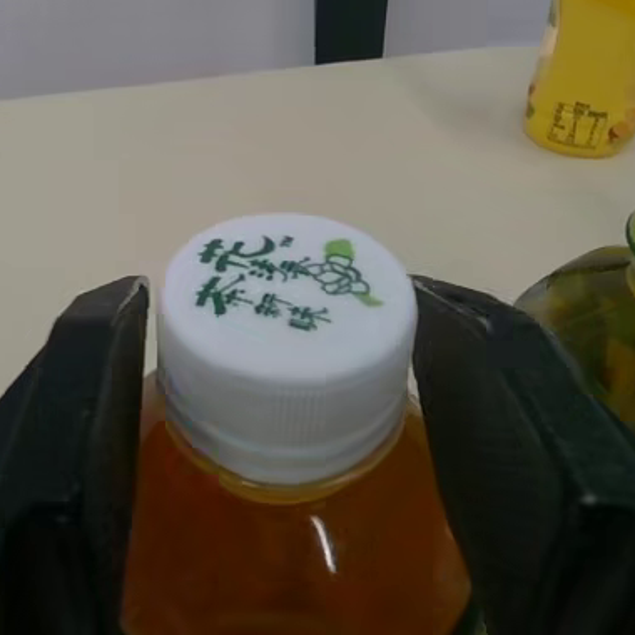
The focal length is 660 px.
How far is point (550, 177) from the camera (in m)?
0.367
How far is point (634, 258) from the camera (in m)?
0.099
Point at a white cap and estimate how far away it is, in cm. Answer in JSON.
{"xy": [288, 309], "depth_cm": 8.1}
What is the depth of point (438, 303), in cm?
8.7
